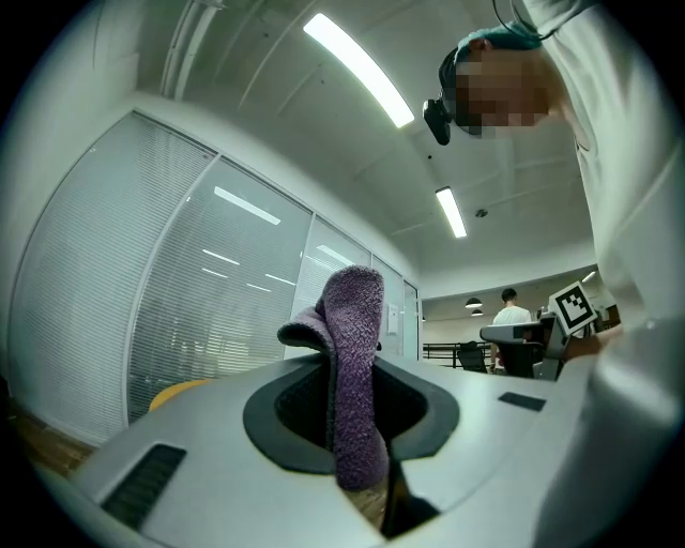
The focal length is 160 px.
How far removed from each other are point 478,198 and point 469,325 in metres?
4.079

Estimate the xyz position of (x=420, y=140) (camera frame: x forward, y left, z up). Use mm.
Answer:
(1899, -1137, 1980)

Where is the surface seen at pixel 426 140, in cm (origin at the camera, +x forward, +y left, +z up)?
(187.3, -123.3, 197.9)

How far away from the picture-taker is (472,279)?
3087 mm

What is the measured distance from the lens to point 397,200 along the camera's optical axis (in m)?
2.873

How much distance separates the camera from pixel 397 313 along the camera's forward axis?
270.6 cm

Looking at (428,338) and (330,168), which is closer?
(330,168)

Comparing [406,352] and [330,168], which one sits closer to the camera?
[330,168]

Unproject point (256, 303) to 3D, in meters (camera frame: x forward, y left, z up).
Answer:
(1.133, 0.672, -0.240)

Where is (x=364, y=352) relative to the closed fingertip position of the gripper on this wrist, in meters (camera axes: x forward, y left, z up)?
(-0.020, -0.004, 0.006)

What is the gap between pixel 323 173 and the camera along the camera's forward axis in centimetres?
198.2

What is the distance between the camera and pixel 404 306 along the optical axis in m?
2.945

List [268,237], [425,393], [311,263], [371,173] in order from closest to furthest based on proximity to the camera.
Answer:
[425,393], [268,237], [311,263], [371,173]

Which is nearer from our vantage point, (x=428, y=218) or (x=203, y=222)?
(x=203, y=222)

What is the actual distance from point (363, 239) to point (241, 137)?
1.971m

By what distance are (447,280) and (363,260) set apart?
2.515 meters

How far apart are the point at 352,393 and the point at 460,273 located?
165.80 inches

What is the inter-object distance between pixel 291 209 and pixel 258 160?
62.0cm

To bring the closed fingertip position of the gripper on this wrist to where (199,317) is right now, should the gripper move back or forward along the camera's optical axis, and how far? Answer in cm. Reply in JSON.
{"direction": "forward", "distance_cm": 71.3}

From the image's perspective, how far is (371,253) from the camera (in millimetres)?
2434

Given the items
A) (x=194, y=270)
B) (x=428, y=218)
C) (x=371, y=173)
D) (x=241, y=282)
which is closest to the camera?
(x=194, y=270)

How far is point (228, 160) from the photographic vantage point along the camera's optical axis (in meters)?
1.084

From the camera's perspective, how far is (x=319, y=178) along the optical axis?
6.275 feet

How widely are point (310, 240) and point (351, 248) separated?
65.1 centimetres

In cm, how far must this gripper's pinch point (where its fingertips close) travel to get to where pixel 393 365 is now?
3.5

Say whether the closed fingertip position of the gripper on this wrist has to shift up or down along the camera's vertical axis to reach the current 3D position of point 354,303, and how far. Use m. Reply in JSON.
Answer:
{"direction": "up", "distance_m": 0.034}

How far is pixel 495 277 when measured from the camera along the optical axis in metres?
2.768
